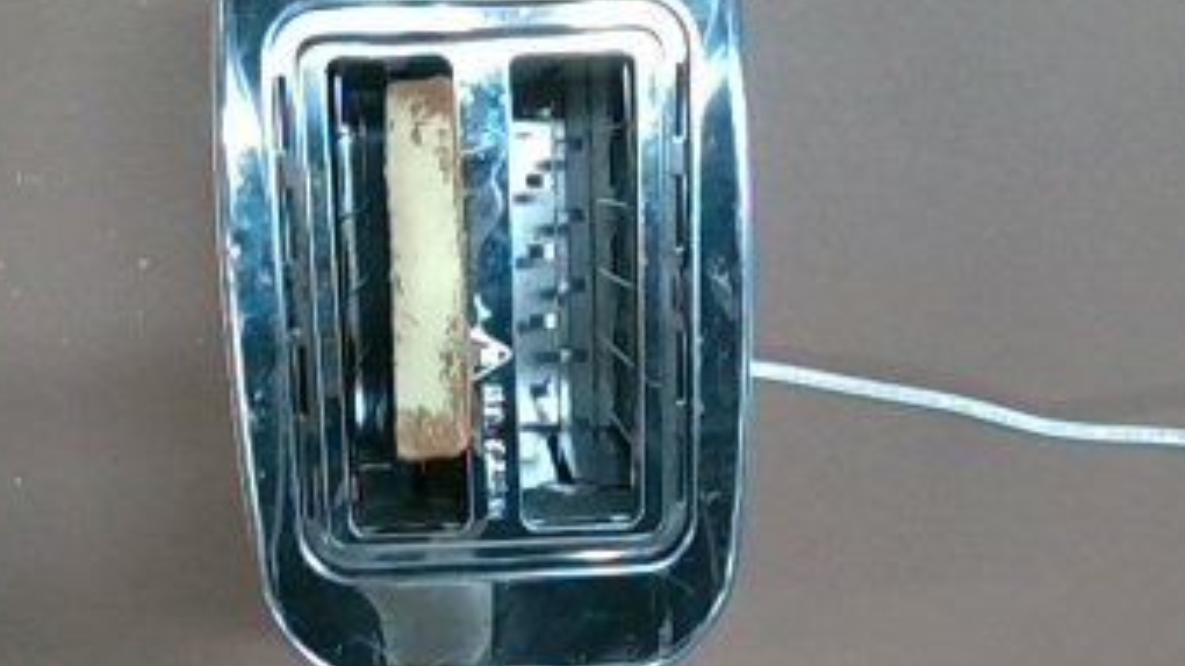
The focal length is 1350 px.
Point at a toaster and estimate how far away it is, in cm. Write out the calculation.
Position in the image: (479, 273)
Edges: (223, 283), (749, 259)
Size in pixels = sqrt((749 - 223)^2 + (283 - 259)^2) = 527 px
True size ≈ 15.4 cm
Depth = focal length * true size / size in pixels = 1350 * 15.4 / 527 = 39.4 cm
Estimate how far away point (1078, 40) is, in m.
0.558
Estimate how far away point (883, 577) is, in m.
0.609
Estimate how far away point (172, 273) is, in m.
0.564
